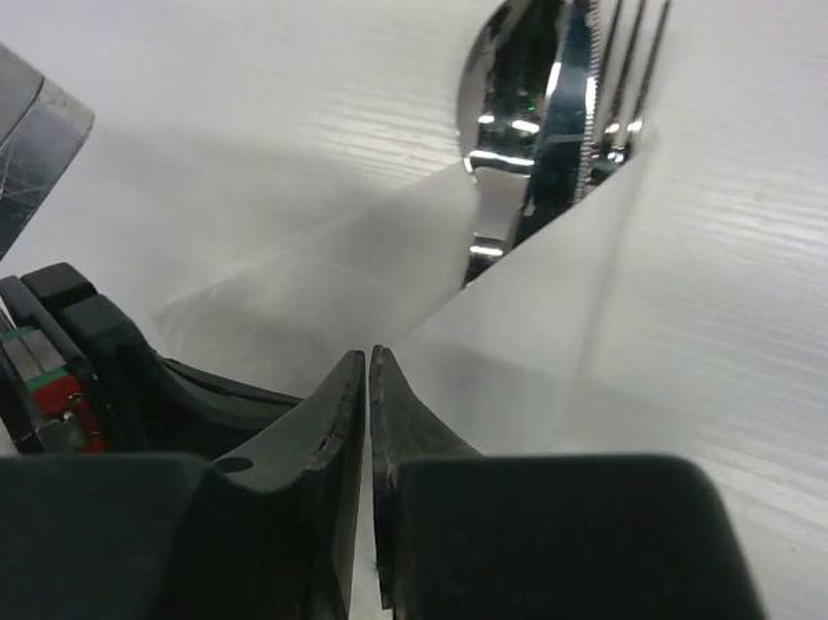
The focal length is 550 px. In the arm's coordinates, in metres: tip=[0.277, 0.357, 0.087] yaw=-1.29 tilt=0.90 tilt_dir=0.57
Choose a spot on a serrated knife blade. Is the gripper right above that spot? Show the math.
Serrated knife blade: at (568, 94)
Spot straight below the gripper: (429, 339)
Gap right in the image ≈ 0.051 m
Gap up in the image ≈ 0.079 m
Image right, in the arm's axes = (cos(yaw), sin(yaw)) = (cos(-1.29), sin(-1.29)) = (0.277, -0.961)
Image up, in the arm's axes = (-sin(yaw), cos(yaw)) = (0.961, 0.277)
Move = gap right × image right + gap up × image up = 0.051 × (0.277, -0.961) + 0.079 × (0.961, 0.277) = (0.090, -0.027) m
Target = tip + move = (0.277, 0.357) + (0.090, -0.027) = (0.367, 0.330) m
Length of the move = √(0.090² + (-0.027)²) = 0.094 m
Lined up (within 0.02 m)? 0.094 ≥ 0.02, so no
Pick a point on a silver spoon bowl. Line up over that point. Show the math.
Silver spoon bowl: at (507, 74)
Spot straight below the gripper: (429, 339)
Gap right in the image ≈ 0.031 m
Gap up in the image ≈ 0.089 m
Image right, in the arm's axes = (cos(yaw), sin(yaw)) = (cos(-1.29), sin(-1.29)) = (0.277, -0.961)
Image up, in the arm's axes = (-sin(yaw), cos(yaw)) = (0.961, 0.277)
Move = gap right × image right + gap up × image up = 0.031 × (0.277, -0.961) + 0.089 × (0.961, 0.277) = (0.094, -0.005) m
Target = tip + move = (0.277, 0.357) + (0.094, -0.005) = (0.371, 0.352) m
Length of the move = √(0.094² + (-0.005)²) = 0.094 m
Already lined up (within 0.02 m)? 0.094 ≥ 0.02, so no
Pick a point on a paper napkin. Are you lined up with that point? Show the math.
Paper napkin: at (551, 316)
Spot straight below the gripper: (429, 339)
Gap right in the image ≈ 0.043 m
Gap up in the image ≈ 0.009 m
Image right, in the arm's axes = (cos(yaw), sin(yaw)) = (cos(-1.29), sin(-1.29)) = (0.277, -0.961)
Image up, in the arm's axes = (-sin(yaw), cos(yaw)) = (0.961, 0.277)
Move = gap right × image right + gap up × image up = 0.043 × (0.277, -0.961) + 0.009 × (0.961, 0.277) = (0.021, -0.039) m
Target = tip + move = (0.277, 0.357) + (0.021, -0.039) = (0.298, 0.318) m
Length of the move = √(0.021² + (-0.039)²) = 0.044 m
Lined up (within 0.02 m)? 0.044 ≥ 0.02, so no
